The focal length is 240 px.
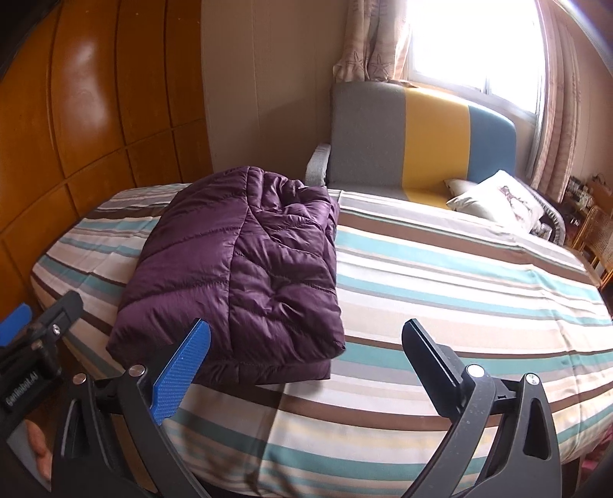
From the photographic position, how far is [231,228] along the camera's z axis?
0.211 metres

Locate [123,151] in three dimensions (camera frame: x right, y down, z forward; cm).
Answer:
(-91.2, -53.3, 83.1)

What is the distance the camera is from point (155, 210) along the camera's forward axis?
52.4 centimetres

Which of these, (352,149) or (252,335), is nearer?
(252,335)

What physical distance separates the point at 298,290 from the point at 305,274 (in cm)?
1.8

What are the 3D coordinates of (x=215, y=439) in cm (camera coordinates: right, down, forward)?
(-8.0, 15.9, 15.2)

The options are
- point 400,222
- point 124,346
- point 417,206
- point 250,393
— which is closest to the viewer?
point 124,346

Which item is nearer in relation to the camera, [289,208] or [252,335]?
[252,335]

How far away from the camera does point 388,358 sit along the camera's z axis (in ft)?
0.704

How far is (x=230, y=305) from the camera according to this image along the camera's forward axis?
0.154 metres

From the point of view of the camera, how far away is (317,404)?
0.179m

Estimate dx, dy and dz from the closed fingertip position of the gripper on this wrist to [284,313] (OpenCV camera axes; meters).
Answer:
(-0.016, 0.000, 0.024)

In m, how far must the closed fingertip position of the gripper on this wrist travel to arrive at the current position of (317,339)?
0.025

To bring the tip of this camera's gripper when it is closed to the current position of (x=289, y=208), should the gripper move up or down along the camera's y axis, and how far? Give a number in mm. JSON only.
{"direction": "up", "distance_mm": 86}

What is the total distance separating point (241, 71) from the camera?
115.6 cm

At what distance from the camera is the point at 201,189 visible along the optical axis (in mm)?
285

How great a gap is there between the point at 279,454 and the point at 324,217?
225 mm

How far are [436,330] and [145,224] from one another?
23.94 inches

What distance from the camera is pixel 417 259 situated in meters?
0.343

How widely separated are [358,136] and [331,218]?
38.10 inches

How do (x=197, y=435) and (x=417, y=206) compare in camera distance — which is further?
(x=417, y=206)

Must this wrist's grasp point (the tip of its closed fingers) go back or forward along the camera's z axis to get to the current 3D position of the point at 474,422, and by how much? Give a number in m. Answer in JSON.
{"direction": "back", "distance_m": 0.089}

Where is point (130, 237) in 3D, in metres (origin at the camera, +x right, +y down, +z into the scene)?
(-0.395, -0.047, 0.425)

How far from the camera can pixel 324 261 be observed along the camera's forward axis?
7.58 inches

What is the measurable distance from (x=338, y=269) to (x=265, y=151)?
140.6 cm

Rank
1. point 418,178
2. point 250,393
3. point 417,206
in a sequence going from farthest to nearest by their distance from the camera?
point 418,178, point 417,206, point 250,393

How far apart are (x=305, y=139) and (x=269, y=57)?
630 mm
